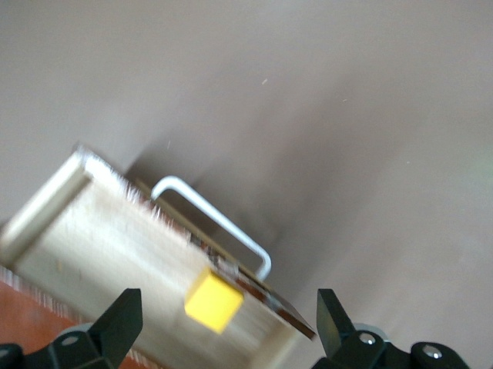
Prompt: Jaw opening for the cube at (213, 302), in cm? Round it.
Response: 6cm

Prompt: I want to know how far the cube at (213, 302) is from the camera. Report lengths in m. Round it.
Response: 0.33m

